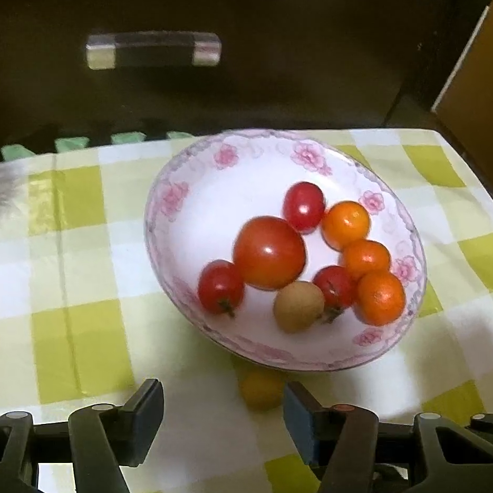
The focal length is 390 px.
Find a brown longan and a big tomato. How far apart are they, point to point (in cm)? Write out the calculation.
Brown longan: pixel (298, 307), depth ≈ 21.8 cm
Big tomato: pixel (269, 252), depth ≈ 21.9 cm
Offset across the image ≈ 3.4 cm
Depth offset = 21.9 − 21.8 = 0.1 cm
Distance = √(offset across the image² + depth offset²) = √(3.4² + 0.1²) = 3.4 cm
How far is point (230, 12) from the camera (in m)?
0.224
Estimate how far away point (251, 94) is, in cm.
29.3
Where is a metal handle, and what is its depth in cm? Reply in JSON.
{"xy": [153, 49], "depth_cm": 22.4}
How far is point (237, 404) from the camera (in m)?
0.217
